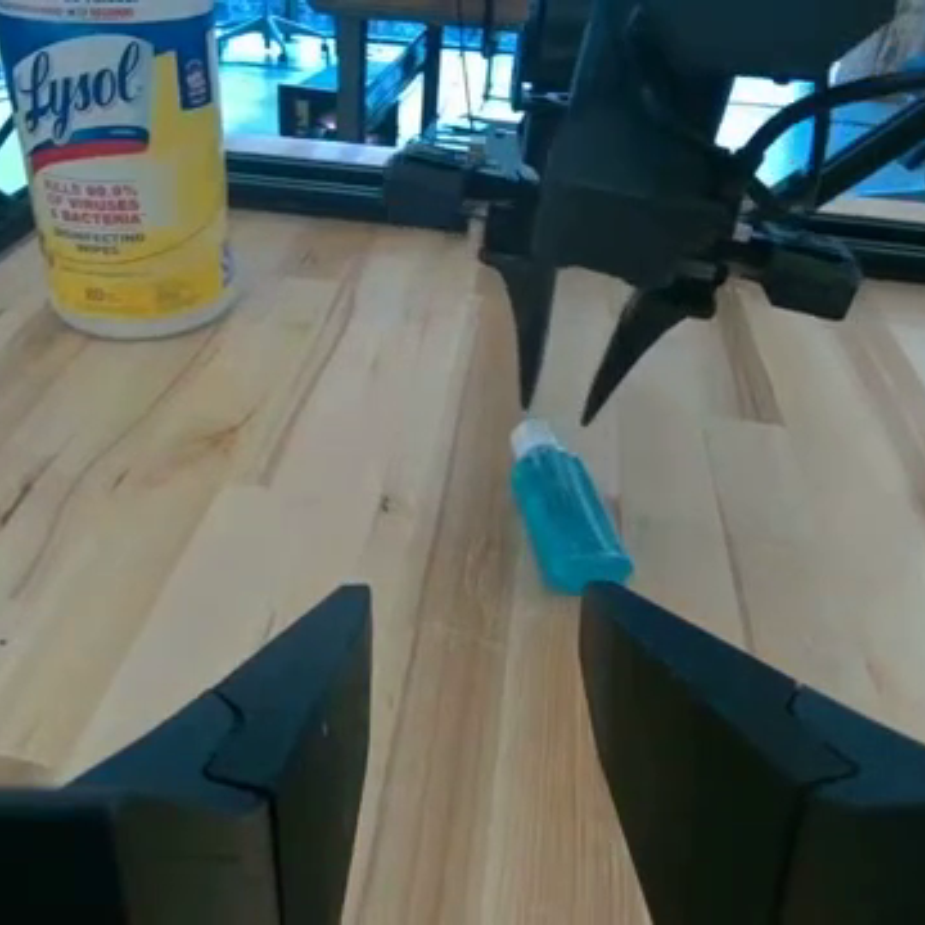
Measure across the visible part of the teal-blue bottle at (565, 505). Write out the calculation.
True size ≈ 3.3 cm
Opposite edges: (524, 524), (597, 491)
Apparent size = √((597 − 524)² + (524 − 491)²) = 80 px
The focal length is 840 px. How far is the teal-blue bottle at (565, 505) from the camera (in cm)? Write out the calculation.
Depth = focal length × true size / apparent size = 840 × 3.3 / 80 = 34.6 cm
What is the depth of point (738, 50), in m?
0.222
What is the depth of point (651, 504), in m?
0.371
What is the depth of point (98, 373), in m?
0.438
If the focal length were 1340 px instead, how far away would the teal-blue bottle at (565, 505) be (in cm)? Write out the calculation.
Depth = focal length × true size / apparent size = 1340 × 3.3 / 80 = 55.3 cm
